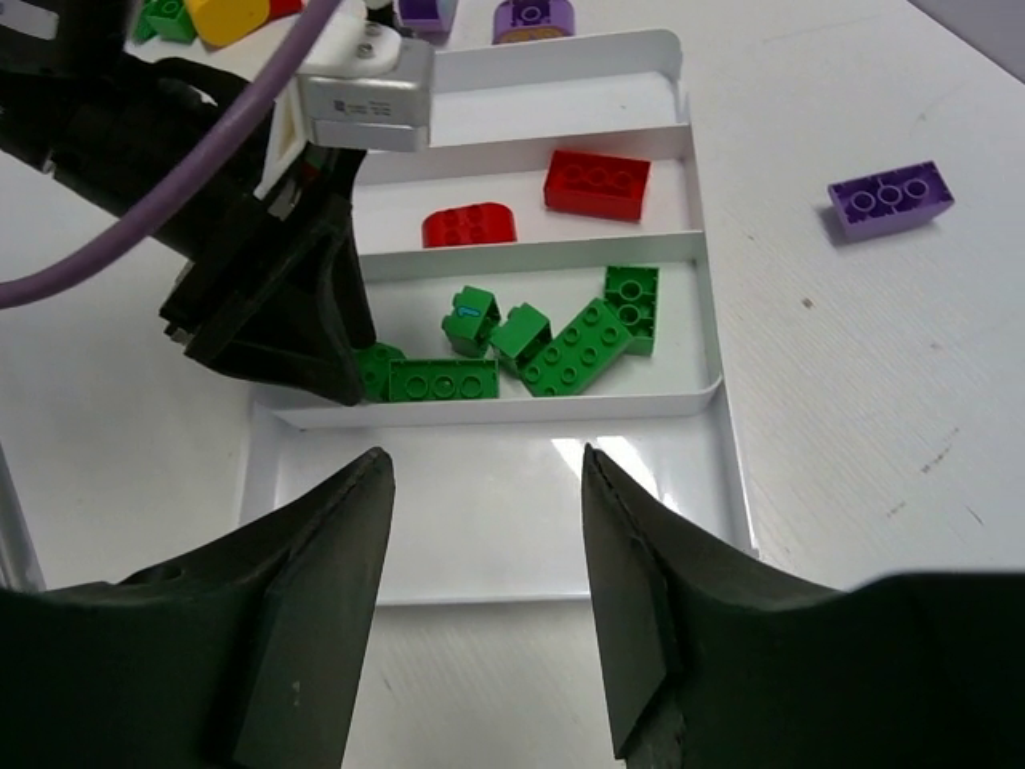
Query: Is the width of the green brick located at column 418, row 380 greater than 50mm?
Result: No
Query: So if the green brick located at column 418, row 380 were to go to where the green lego located at column 596, row 337 is, what's that move in the camera's left/right, up/down and forward/back? [millimeters] Positive means right and up and forward.
Result: 103, 24, -21
Query: Is the green lego located at column 596, row 337 under 70mm across?
Result: Yes
